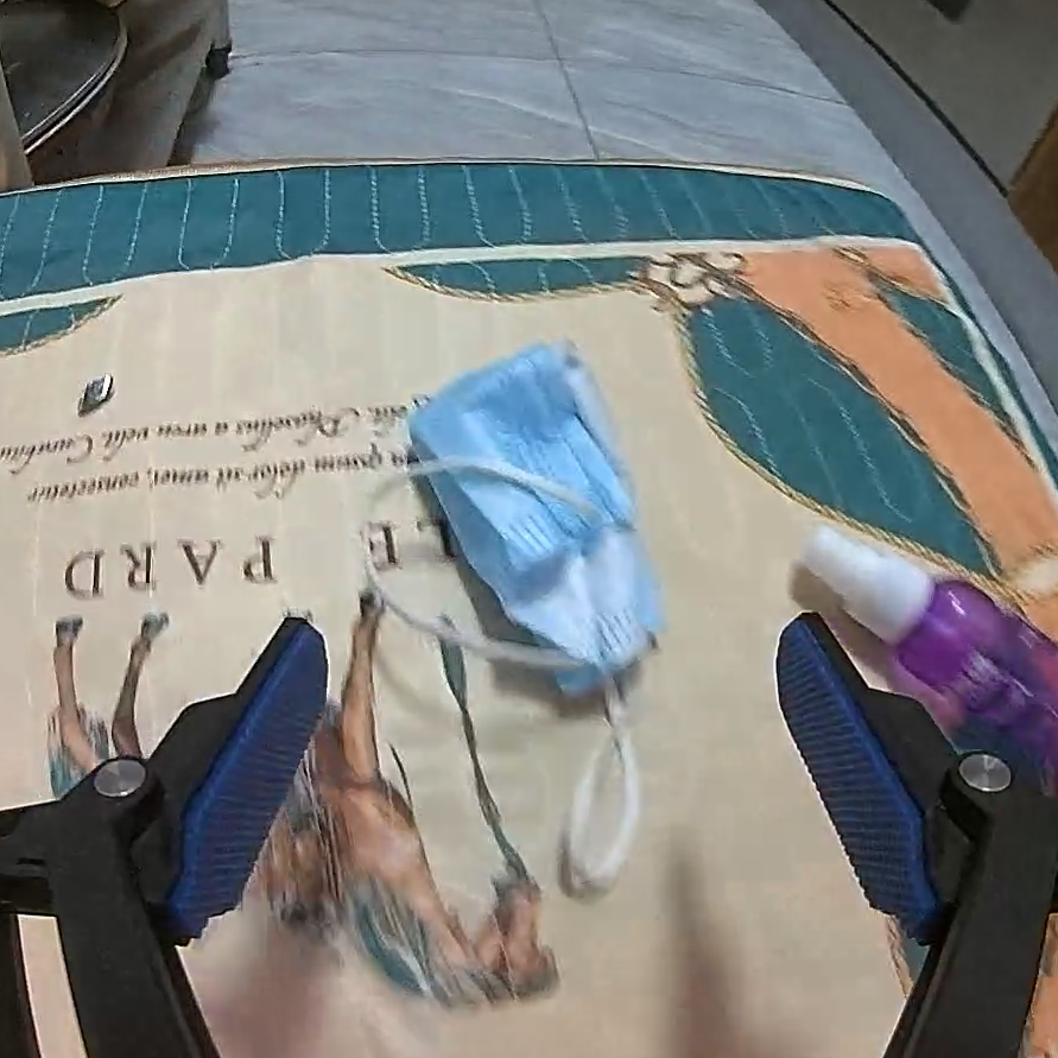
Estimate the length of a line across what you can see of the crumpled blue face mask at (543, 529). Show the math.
Actual span ≈ 4.6 cm
Edges: (462, 564), (631, 493)
Apparent span = sqrt((631 - 462)^2 + (564 - 493)^2) = 183 px
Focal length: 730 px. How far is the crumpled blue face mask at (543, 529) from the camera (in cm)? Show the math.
Distance from the camera = focal length * actual span / apparent span = 730 * 4.6 / 183 = 18.3 cm
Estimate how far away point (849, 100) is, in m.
0.924
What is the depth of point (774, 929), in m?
0.146
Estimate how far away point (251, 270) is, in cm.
23.2
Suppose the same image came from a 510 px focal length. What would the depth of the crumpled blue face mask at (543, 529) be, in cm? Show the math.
Distance from the camera = focal length * actual span / apparent span = 510 * 4.6 / 183 = 12.8 cm
